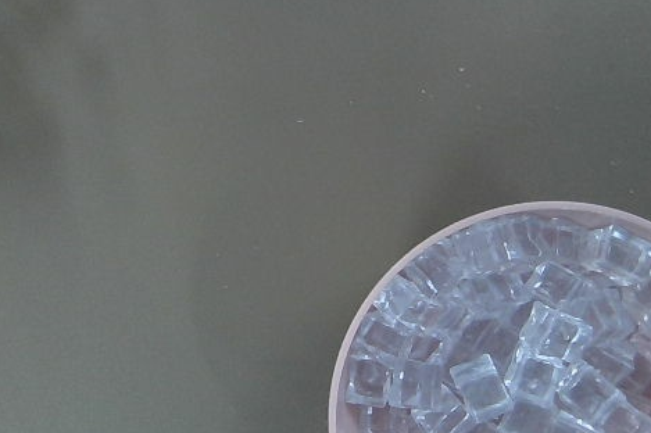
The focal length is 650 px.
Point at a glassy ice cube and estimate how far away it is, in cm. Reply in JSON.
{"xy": [475, 378], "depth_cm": 32.3}
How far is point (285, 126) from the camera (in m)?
0.39
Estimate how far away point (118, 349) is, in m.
0.40
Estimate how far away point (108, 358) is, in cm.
39.6
